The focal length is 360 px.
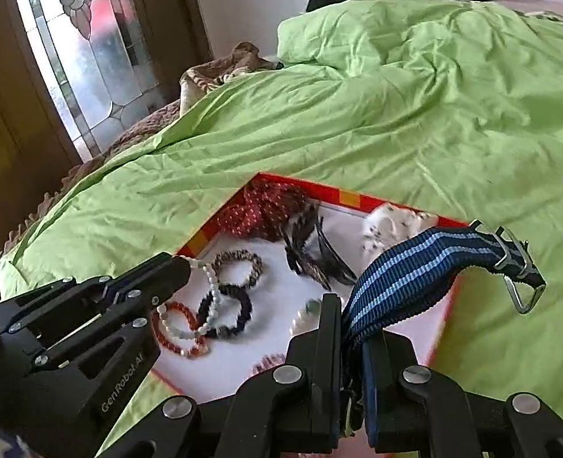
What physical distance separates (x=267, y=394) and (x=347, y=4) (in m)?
0.669

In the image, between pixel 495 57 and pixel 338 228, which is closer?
pixel 338 228

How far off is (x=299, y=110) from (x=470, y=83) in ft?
0.909

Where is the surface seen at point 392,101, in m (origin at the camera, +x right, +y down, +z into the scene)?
(0.169, -0.200, 0.506)

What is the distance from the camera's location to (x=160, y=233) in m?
0.437

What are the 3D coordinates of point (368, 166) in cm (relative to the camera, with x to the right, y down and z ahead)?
(11.5, -8.3, 45.4)

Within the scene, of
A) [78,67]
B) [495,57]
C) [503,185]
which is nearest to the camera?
[503,185]

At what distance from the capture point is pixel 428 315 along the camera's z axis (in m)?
0.283

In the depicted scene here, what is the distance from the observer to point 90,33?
0.835 metres

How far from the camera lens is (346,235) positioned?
37.1 cm

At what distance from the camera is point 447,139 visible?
461 millimetres

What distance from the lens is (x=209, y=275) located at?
0.361 meters

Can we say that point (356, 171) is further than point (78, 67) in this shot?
No

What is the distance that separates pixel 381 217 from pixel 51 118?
3.211 ft

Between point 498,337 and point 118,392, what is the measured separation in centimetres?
27.7

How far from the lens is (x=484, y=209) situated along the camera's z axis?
0.351 meters

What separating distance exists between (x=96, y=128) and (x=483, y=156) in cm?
104.9

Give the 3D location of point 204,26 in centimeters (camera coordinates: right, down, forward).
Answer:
(-30.2, -70.1, 108.9)

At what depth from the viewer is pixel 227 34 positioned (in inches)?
45.70

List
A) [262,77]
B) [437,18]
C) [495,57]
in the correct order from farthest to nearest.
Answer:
[262,77]
[437,18]
[495,57]

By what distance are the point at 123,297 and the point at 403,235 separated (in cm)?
24.5

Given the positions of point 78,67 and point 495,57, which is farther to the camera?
point 78,67

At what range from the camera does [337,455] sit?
22.0cm
